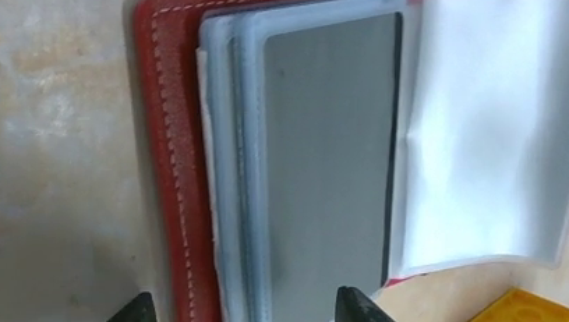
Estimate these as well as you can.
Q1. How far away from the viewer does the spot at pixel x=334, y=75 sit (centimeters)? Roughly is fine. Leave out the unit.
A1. 16

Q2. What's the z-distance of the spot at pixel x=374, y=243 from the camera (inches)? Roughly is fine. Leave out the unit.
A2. 7

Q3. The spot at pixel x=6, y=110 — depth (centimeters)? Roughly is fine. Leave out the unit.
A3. 11

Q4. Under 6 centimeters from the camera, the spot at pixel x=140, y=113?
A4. No.

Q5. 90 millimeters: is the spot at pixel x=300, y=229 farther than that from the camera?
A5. Yes.

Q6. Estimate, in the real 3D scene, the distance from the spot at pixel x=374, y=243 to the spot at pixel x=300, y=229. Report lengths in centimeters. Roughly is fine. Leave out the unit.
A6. 4

